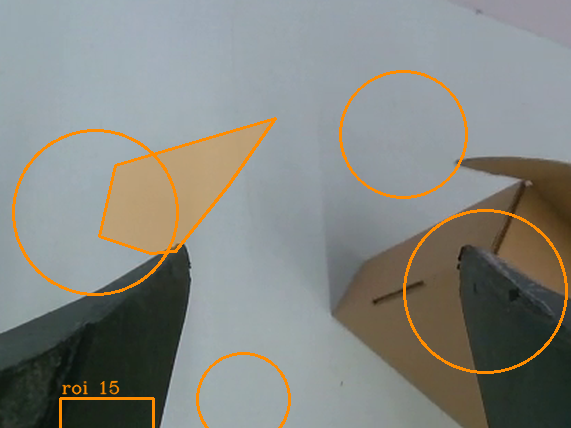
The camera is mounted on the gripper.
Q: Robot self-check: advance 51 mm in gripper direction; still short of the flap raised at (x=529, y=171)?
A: Yes.
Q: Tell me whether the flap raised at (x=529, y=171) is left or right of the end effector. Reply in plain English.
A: Should be right.
